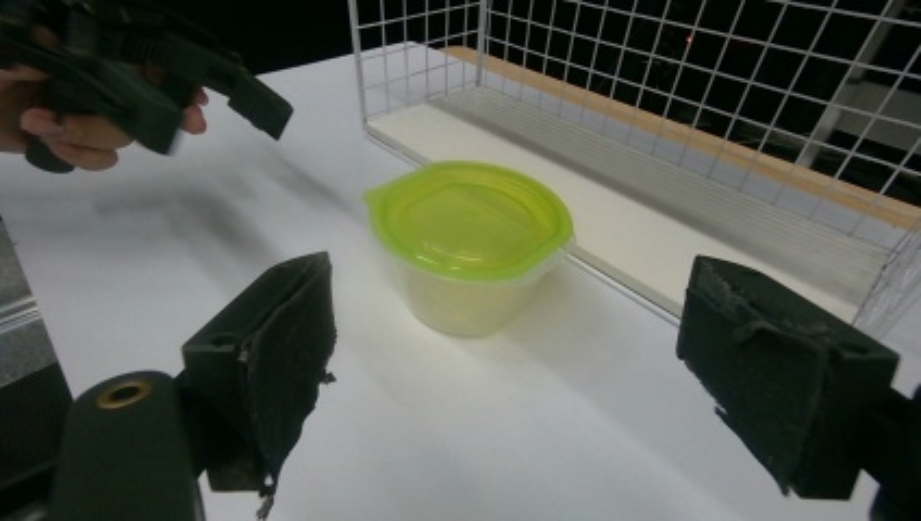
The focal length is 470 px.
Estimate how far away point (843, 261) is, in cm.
31.1
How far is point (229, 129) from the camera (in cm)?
45.3
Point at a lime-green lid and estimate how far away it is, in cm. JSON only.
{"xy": [472, 222], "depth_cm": 26.6}
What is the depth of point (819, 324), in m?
0.069
